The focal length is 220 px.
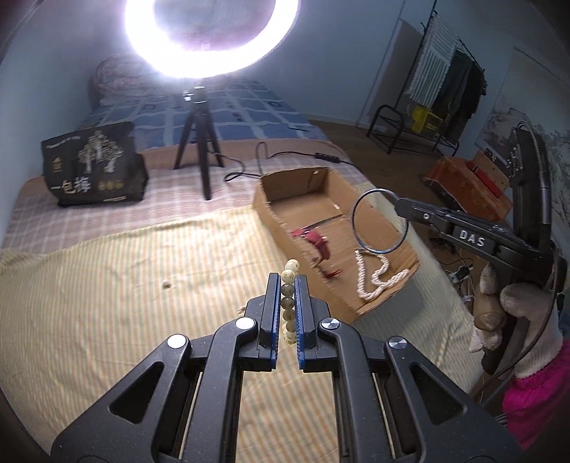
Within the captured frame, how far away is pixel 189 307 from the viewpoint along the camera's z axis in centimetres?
24.4

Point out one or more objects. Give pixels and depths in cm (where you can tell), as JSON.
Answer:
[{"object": "cardboard box", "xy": [270, 213], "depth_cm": 30.9}, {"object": "cable", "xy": [327, 158]}, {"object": "tripod", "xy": [200, 142], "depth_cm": 34.4}, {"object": "cream bead bracelet", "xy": [289, 289]}, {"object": "bangle", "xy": [356, 228]}, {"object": "pearl necklace", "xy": [377, 278]}]

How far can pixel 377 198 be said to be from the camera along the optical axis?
492 millimetres

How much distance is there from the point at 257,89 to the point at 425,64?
1471 mm

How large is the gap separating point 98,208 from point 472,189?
187.3cm

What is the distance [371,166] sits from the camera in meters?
1.440

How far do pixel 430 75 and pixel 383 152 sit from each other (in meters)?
0.938

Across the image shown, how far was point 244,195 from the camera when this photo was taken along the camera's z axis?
41.1 centimetres

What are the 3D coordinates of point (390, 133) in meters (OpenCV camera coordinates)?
(1.208, -1.058, 2.172)

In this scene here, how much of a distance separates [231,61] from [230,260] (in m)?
0.314

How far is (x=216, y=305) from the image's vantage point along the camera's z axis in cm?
25.5

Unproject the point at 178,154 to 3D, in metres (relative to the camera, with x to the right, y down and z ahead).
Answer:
(-0.222, -0.147, 0.401)

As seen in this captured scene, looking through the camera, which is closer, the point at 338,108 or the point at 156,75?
the point at 156,75

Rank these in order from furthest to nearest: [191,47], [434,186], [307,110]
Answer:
[307,110] → [434,186] → [191,47]

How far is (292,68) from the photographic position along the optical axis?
1.390 metres

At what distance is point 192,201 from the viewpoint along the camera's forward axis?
372 millimetres

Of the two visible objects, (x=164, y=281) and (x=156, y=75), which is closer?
(x=164, y=281)

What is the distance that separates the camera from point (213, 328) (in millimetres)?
233
